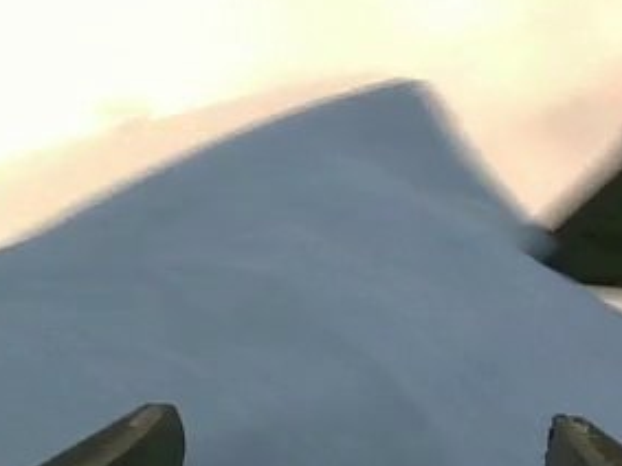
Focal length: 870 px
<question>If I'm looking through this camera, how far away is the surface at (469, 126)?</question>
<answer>23.1 inches</answer>
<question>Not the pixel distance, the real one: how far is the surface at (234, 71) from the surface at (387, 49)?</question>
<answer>4.2 inches</answer>
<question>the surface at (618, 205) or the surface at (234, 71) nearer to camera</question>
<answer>the surface at (618, 205)</answer>
